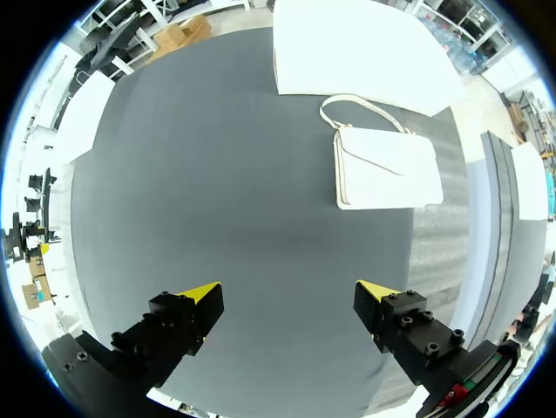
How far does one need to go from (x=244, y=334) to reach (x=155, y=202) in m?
0.34

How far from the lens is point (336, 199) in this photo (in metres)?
0.30

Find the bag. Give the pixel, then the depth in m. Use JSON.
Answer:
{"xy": [386, 169], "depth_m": 0.242}

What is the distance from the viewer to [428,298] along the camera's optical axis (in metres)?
0.28

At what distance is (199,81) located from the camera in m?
0.35

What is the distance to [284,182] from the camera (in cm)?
31.9

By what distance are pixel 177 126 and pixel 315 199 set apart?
34.8cm

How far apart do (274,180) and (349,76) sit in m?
0.24

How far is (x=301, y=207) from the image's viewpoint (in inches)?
12.38

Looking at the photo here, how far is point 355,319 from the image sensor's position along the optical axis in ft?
0.96

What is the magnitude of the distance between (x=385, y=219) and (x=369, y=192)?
0.10m

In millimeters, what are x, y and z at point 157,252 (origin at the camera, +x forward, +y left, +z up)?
(339, 270, -93)

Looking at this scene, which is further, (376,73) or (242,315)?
(242,315)

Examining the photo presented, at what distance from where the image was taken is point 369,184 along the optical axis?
244 mm

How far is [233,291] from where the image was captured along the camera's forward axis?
0.32 m

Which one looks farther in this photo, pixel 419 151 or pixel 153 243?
pixel 153 243

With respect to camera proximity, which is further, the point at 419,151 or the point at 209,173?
the point at 209,173

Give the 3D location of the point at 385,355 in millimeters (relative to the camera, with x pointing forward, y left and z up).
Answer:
(276, -251, -348)
